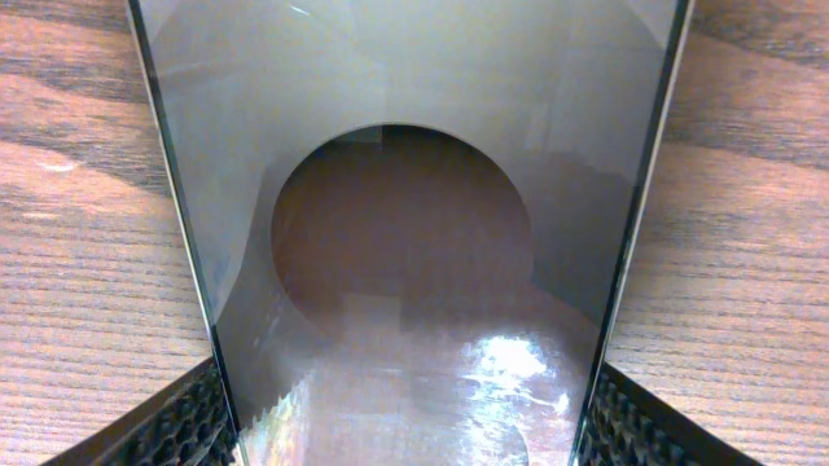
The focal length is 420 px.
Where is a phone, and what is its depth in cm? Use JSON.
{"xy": [409, 141], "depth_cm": 6.8}
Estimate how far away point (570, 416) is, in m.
0.091
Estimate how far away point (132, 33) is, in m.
0.068
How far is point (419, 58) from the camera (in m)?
0.063
